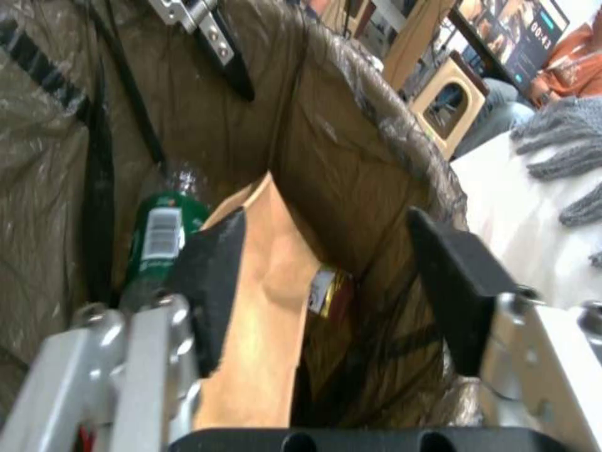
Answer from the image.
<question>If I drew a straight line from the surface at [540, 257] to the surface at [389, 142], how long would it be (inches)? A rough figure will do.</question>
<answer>12</answer>
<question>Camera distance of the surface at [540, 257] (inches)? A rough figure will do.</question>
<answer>15</answer>
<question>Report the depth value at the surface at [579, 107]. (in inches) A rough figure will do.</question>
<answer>16</answer>
